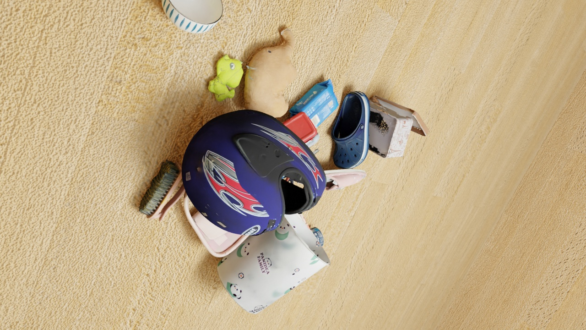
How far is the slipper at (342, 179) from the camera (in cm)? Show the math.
Opposite edges: (326, 180), (365, 177)
True span across the view ≈ 12.5 cm
Apparent span = √((365 - 326)² + (180 - 177)²) = 39 px
Focal length ≈ 420 px
Distance from the camera = focal length · true span / apparent span = 420 · 12.5 / 39 = 134.6 cm
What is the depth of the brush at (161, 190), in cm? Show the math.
Opposite edges: (179, 166), (149, 218)
True span across the view ≈ 14.0 cm
Apparent span = √((179 - 149)² + (218 - 166)²) = 60 px
Distance from the camera = focal length · true span / apparent span = 420 · 14.0 / 60 = 98.0 cm
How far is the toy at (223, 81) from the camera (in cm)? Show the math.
Opposite edges: (234, 58), (217, 100)
True span across the view ≈ 10.4 cm
Apparent span = √((234 - 217)² + (100 - 58)²) = 45 px
Distance from the camera = focal length · true span / apparent span = 420 · 10.4 / 45 = 97.1 cm
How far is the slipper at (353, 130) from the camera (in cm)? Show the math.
Opposite edges: (351, 91), (349, 168)
True span across the view ≈ 23.2 cm
Apparent span = √((351 - 349)² + (168 - 91)²) = 77 px
Distance from the camera = focal length · true span / apparent span = 420 · 23.2 / 77 = 126.5 cm
